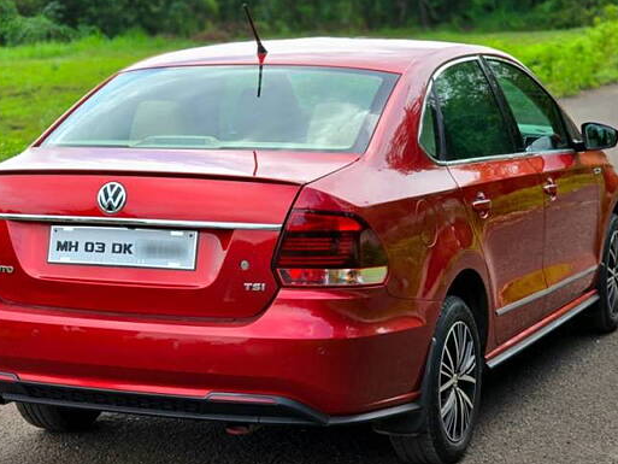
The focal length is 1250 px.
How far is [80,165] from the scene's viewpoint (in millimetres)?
4496

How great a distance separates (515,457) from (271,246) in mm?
1512

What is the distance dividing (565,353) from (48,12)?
45877mm

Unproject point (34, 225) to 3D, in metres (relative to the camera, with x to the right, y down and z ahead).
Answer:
(-0.98, -0.02, 4.44)

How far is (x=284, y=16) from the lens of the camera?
66972mm

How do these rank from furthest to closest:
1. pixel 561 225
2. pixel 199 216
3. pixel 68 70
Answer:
pixel 68 70 → pixel 561 225 → pixel 199 216

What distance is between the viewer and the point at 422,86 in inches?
201

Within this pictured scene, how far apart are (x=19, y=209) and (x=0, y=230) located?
0.40ft

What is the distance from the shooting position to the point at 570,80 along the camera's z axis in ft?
79.3

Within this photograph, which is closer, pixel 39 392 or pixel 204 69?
pixel 39 392

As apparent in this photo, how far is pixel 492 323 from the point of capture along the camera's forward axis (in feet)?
17.4

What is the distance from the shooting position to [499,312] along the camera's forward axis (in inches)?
212

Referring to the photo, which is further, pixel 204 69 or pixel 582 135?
pixel 582 135

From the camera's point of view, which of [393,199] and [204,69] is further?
[204,69]

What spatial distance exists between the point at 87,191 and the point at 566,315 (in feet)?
9.83

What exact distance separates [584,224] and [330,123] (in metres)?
2.32

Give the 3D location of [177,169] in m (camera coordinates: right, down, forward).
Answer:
(-0.46, -0.22, 4.35)

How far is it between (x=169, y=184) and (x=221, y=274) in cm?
37

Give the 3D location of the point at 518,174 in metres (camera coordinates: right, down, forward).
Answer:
(0.95, -0.26, 5.68)

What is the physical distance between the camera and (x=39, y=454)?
5.11 metres

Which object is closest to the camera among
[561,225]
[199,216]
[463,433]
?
[199,216]

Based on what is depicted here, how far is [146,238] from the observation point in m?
4.27

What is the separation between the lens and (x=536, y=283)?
589 cm
